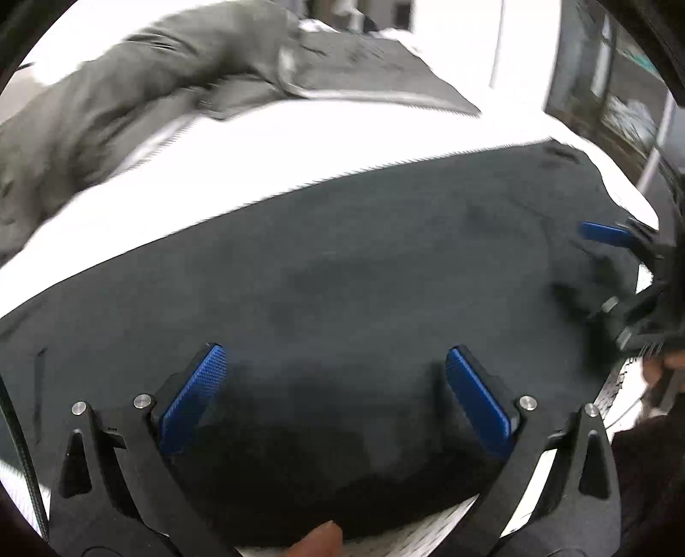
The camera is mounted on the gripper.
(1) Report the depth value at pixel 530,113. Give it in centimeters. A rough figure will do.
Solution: 49 cm.
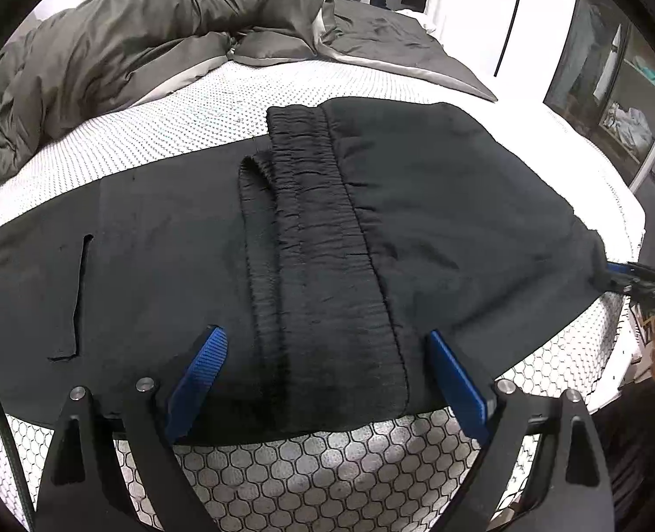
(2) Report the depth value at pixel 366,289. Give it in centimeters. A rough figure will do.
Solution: 12 cm.
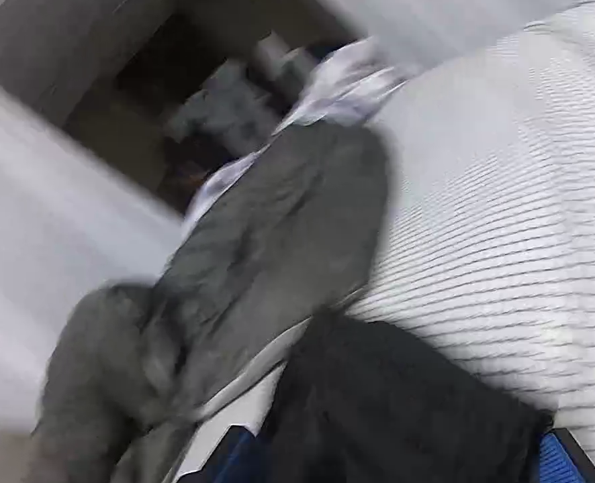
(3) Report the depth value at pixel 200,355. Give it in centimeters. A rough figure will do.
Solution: 76 cm.
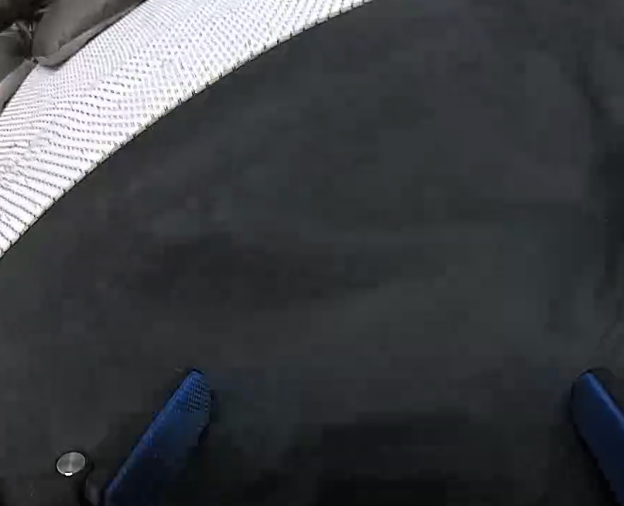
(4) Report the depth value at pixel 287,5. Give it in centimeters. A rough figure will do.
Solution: 32 cm.
